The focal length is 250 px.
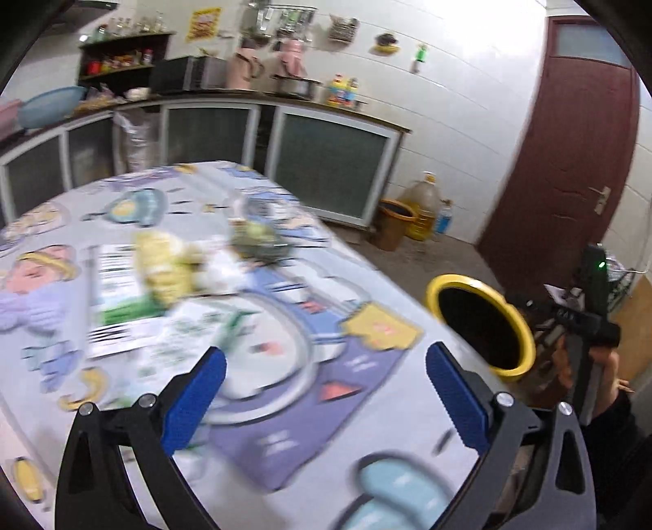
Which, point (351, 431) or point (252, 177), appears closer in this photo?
point (351, 431)

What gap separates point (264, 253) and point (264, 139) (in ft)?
3.650

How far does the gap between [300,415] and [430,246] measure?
1.837m

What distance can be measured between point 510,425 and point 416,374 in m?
0.189

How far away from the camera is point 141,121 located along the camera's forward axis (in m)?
1.014

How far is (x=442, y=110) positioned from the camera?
138.8cm

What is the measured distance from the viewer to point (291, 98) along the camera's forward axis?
1054 millimetres

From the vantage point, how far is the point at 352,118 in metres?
1.035

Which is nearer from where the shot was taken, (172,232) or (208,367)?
(208,367)

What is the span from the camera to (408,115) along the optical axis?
1448 millimetres

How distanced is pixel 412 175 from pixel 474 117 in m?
0.744

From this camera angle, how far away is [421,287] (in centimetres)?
132.7

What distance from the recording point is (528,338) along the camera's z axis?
39.2 cm

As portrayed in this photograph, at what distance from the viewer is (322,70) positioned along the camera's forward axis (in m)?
1.272

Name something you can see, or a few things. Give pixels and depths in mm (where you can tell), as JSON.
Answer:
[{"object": "table", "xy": [387, 401], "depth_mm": 197}, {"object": "dark red door", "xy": [571, 162]}, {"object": "bin", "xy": [518, 321], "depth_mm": 436}, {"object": "cartoon-print tablecloth", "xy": [309, 412], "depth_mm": 178}]

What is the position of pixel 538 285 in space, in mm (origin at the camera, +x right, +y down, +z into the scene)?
(1441, 52, 1241)

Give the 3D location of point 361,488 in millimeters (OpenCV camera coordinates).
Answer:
(25, 150, 131)

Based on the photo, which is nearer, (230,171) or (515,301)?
(515,301)
